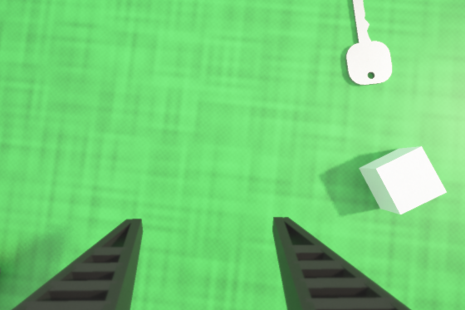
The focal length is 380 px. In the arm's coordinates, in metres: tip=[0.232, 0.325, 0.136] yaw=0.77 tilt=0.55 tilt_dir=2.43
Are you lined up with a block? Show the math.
Block: at (403, 179)
Where the gripper would land: (216, 195)
Gap right in the image: about 0.090 m
Gap up in the image: about 0.009 m
Image right, in the arm's axes = (cos(yaw), sin(yaw)) = (cos(0.77), sin(0.77)) = (0.718, 0.696)
Image up, in the arm's axes = (-sin(yaw), cos(yaw)) = (-0.696, 0.718)
Move = gap right * image right + gap up * image up = 0.090 * (0.718, 0.696) + 0.009 * (-0.696, 0.718) = (0.058, 0.069) m
New position = tip + move = (0.232, 0.325) + (0.058, 0.069) = (0.290, 0.394) m
Distance to move = sqrt(0.058^2 + 0.069^2) = 0.090 m
Lined up (within 0.02 m)? 0.090 >= 0.02, so no
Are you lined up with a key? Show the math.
Key: at (365, 49)
Where the gripper would land: (216, 195)
Gap right in the image: about 0.082 m
Gap up in the image: about 0.078 m
Image right, in the arm's axes = (cos(yaw), sin(yaw)) = (cos(0.77), sin(0.77)) = (0.718, 0.696)
Image up, in the arm's axes = (-sin(yaw), cos(yaw)) = (-0.696, 0.718)
Move = gap right * image right + gap up * image up = 0.082 * (0.718, 0.696) + 0.078 * (-0.696, 0.718) = (0.005, 0.113) m
New position = tip + move = (0.232, 0.325) + (0.005, 0.113) = (0.237, 0.438) m
Distance to move = sqrt(0.005^2 + 0.113^2) = 0.113 m
Lined up (within 0.02 m)? 0.113 >= 0.02, so no
